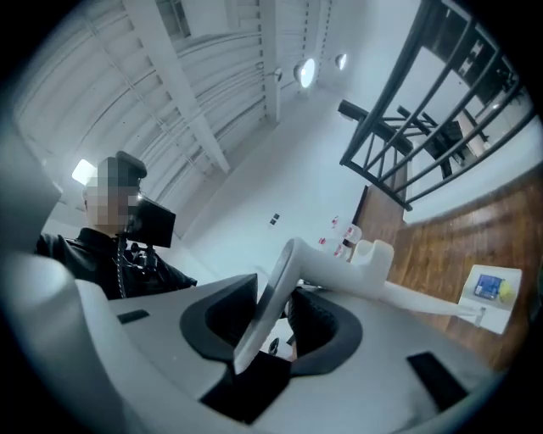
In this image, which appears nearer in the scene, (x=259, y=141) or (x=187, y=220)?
(x=187, y=220)

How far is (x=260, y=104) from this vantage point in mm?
2323

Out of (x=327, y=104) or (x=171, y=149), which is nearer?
(x=171, y=149)

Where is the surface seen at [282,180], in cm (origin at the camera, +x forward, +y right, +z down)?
(242.1, 21.3, -66.7)

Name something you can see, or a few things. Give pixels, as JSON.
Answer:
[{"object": "white dustpan", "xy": [373, 264]}]

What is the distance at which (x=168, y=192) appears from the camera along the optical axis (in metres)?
1.776

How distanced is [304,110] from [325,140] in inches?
48.19

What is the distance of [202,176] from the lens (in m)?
2.303

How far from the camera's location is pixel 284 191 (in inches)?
93.51

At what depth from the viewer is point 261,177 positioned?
244.2cm

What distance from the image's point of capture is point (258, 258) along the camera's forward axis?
2123 millimetres

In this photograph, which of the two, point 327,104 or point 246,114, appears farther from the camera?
point 327,104

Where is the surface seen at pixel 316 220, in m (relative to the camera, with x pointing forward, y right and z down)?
(2.250, 0.819, 0.101)

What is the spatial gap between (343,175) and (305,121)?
1738 mm

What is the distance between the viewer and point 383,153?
705 millimetres

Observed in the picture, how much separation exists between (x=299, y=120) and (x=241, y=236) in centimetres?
311.5

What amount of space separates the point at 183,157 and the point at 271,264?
2294mm

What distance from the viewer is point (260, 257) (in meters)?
2.127
